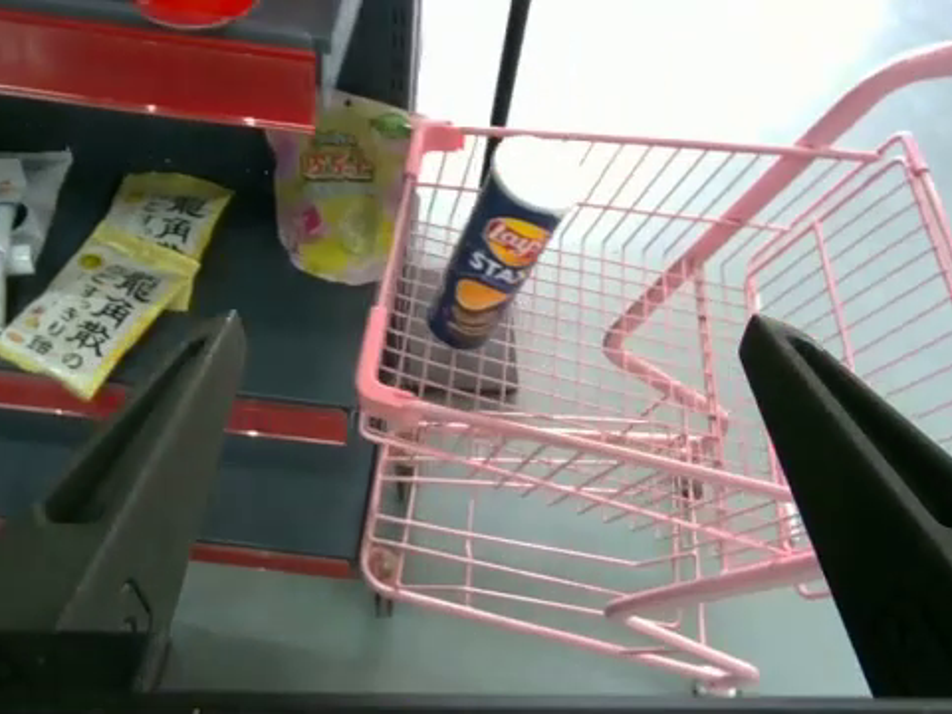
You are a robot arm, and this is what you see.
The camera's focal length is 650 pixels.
Before I do anything, I need to know how wide the white lid at (x=532, y=167) is. [inches]
approximately 2.5 inches

Where along the depth axis is the white lid at (x=532, y=167), counting from the camera, in inches?
approximately 18.3 inches

